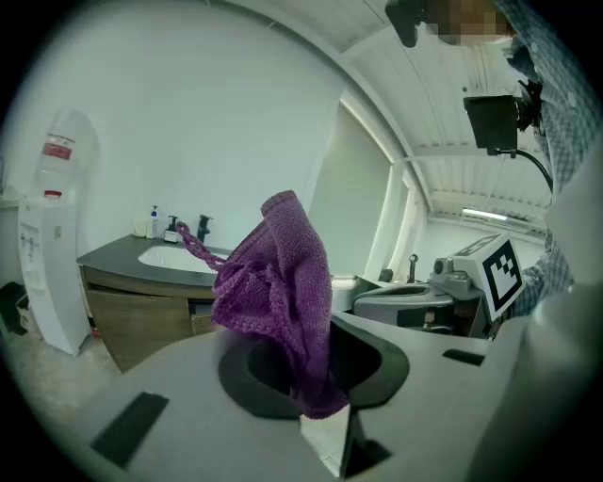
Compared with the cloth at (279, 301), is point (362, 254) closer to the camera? no
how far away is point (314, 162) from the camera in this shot 109.7 cm
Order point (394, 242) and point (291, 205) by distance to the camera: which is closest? point (291, 205)
